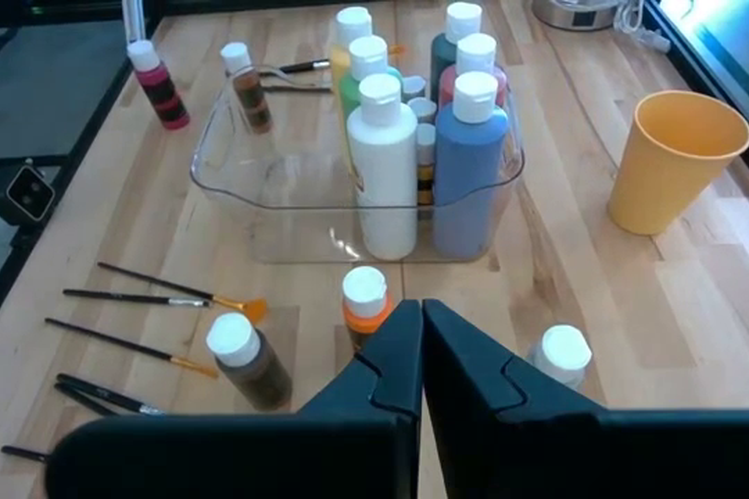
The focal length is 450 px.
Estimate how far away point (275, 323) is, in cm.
37.7
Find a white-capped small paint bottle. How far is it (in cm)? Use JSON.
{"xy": [559, 355], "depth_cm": 24.4}
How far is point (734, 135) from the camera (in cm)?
34.1
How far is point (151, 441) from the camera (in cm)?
3.2
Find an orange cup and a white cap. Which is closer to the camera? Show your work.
Orange cup: at (691, 132), depth ≈ 37.4 cm
White cap: at (232, 337), depth ≈ 26.1 cm
Compare the depths: 26.1 < 37.4
Closer to the camera: white cap
